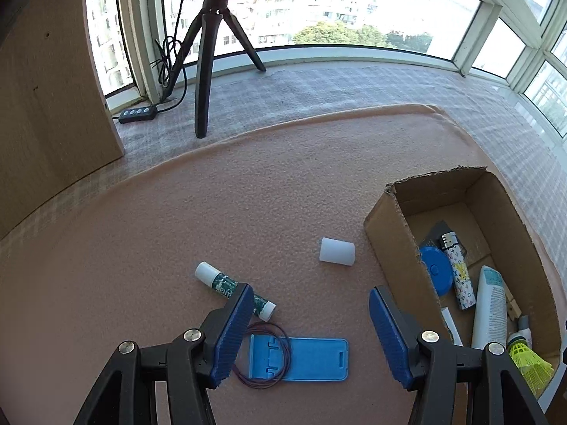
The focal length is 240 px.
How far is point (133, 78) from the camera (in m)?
0.270
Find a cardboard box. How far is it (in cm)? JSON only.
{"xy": [392, 239], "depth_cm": 19.2}
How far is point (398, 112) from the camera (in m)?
0.366
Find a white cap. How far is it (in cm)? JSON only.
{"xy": [337, 252], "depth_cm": 21.6}
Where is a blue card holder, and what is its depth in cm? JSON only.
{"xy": [310, 360], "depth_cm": 17.4}
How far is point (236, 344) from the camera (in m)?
0.081
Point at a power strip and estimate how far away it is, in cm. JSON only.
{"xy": [139, 115], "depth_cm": 27.2}
